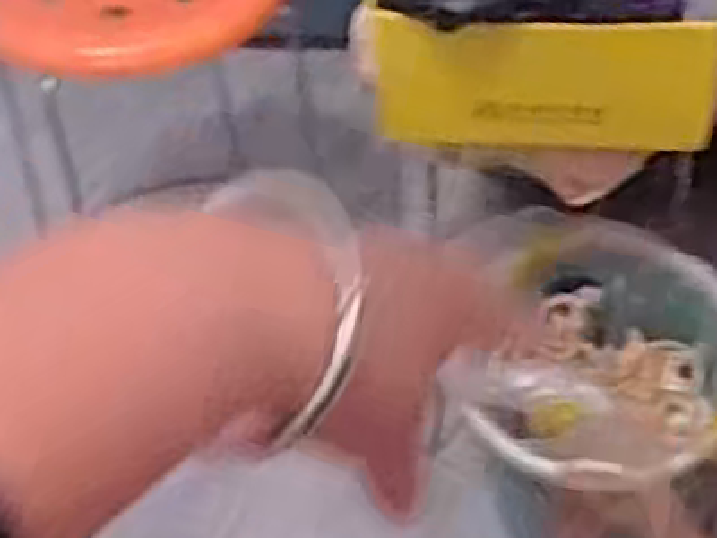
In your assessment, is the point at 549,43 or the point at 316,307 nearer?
the point at 316,307

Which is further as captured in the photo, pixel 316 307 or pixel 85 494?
pixel 316 307

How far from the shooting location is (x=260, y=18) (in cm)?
119.6

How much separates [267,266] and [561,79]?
64.4cm

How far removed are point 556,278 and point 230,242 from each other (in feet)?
2.801

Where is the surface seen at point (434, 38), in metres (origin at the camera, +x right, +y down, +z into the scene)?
(0.053, -0.160, 0.891)

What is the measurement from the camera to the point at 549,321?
1.114 m

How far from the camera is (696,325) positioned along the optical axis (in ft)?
3.616

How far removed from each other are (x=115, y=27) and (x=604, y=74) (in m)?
0.471

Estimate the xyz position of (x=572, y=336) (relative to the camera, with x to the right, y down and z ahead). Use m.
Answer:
(0.186, 0.058, 1.103)

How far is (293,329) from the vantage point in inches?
11.18

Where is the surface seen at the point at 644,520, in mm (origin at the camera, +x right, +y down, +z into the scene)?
(267, 236, 1185)

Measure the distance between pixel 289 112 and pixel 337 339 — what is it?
4.173 ft

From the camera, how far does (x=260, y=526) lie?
1233 millimetres

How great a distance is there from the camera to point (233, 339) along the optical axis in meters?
0.274

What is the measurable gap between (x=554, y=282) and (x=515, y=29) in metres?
0.300

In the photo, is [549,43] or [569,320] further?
[569,320]

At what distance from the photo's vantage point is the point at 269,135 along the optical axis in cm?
155.3

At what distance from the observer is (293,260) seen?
11.11 inches

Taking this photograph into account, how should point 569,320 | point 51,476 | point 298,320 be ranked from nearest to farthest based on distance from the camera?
point 51,476
point 298,320
point 569,320

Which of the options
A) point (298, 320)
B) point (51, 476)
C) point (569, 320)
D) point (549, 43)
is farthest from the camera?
point (569, 320)

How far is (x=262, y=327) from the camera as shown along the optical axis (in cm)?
27.9

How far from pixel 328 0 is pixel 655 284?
1.415 feet
